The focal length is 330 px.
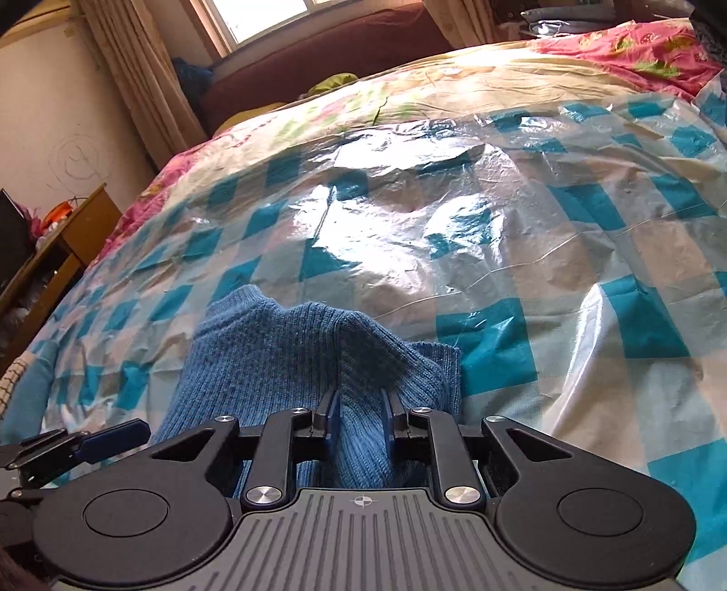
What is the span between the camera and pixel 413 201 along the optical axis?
299 mm

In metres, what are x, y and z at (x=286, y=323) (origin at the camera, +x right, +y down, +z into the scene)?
(-0.048, 0.006, 0.207)

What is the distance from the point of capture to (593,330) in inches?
5.91

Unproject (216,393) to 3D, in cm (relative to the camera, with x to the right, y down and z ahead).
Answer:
(-7.9, 4.3, 16.5)

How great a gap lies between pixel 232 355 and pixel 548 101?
1.727 feet

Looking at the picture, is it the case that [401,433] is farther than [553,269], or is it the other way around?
[553,269]

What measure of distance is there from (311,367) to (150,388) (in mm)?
203

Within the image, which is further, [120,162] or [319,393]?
[120,162]

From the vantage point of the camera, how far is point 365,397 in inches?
5.63

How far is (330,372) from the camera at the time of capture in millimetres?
170

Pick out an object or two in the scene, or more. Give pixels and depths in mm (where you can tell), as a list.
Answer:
- blue sweater (291,346): 196 mm
- wooden desk (50,246)

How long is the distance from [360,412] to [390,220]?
0.20m

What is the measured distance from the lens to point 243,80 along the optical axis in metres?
1.71

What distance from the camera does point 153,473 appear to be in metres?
0.06

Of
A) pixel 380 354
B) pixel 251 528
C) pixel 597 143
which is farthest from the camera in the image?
pixel 597 143

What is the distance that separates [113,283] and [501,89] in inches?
31.40

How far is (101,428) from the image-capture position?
260 mm

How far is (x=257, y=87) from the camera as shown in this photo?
173.2 centimetres
